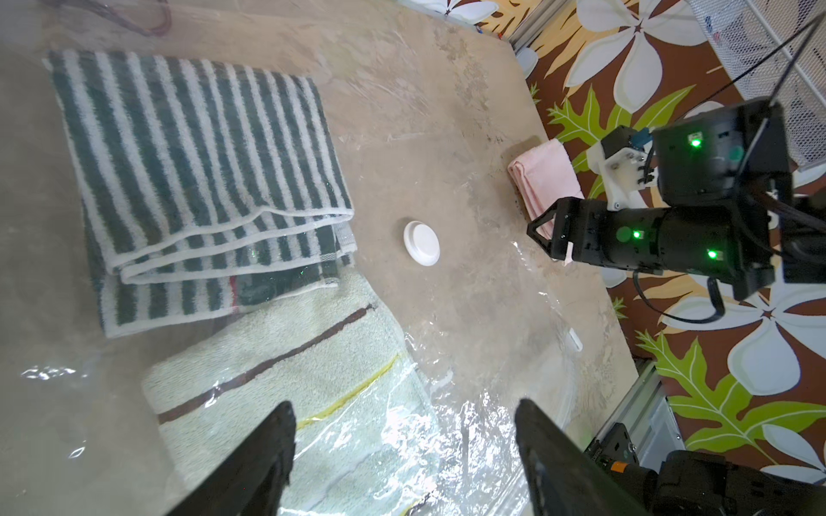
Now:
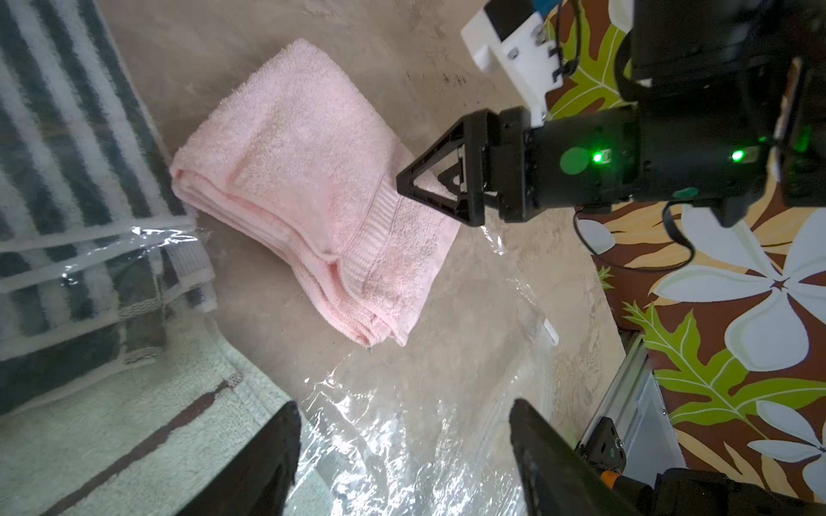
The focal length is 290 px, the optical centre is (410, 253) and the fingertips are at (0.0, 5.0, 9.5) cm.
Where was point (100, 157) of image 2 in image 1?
[318, 173]
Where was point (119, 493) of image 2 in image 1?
[317, 355]
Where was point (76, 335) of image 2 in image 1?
[302, 265]
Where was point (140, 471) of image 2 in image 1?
[326, 345]
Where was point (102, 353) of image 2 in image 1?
[313, 276]
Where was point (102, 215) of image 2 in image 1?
[319, 203]
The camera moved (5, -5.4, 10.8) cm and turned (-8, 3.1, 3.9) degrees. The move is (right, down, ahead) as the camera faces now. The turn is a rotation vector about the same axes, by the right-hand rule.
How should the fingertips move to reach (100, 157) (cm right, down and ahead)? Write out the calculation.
In image 1: (318, 173)
Lens distortion: small
With the camera's turn undone = (318, 173) rotated by (8, -3.1, -3.9) degrees = (288, 133)
Parallax in x = 288 - 100 = 188 px
Pixels from centre = 288 - 410 = -122 px
Depth = (focal length × move right - pixels from centre × move ahead) / parallax = (290 × 5 - (-122) × 10.8) / 188 = (1450 - (-1317.6)) / 188 = 2767.6 / 188 = 14.7 cm
Right of the camera ≈ -15.8 cm
Down from the camera ≈ -4.6 cm
From the fingertips = (right, down, depth) - fingertips = (-15.8, -4.6, 14.7) - (0.0, 5.0, 9.5) = (-15.8, -9.6, 5.2) cm
Is that point where the fingertips would close? no
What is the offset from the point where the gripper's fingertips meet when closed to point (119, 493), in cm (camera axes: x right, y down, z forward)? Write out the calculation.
In image 1: (317, 355)
Lens distortion: small
With the camera's turn undone = (317, 355) rotated by (8, -3.1, -3.9) degrees = (309, 319)
Parallax in x = 309 - 119 = 190 px
Pixels from centre = 309 - 410 = -101 px
Depth = (focal length × move right - pixels from centre × move ahead) / parallax = (290 × 5 - (-101) × 10.8) / 190 = (1450 - (-1090.8)) / 190 = 2540.8 / 190 = 13.4 cm
Right of the camera ≈ -13.5 cm
Down from the camera ≈ 10.5 cm
From the fingertips = (right, down, depth) - fingertips = (-13.5, 10.5, 13.4) - (0.0, 5.0, 9.5) = (-13.5, 5.5, 3.9) cm
Is that point where the fingertips would close? no
